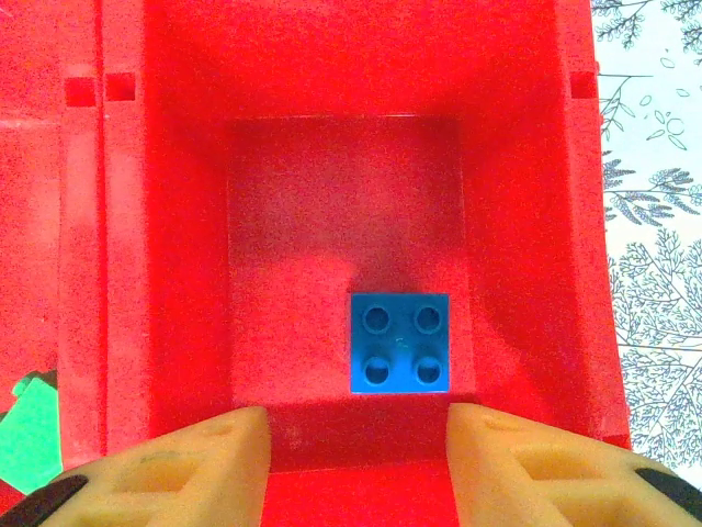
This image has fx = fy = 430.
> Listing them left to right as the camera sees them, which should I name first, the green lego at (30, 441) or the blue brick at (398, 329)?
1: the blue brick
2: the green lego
2: the green lego
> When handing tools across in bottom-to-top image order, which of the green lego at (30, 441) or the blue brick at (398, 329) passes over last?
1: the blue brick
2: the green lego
1: the blue brick
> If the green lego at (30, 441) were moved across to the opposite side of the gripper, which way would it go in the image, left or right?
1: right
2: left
1: right
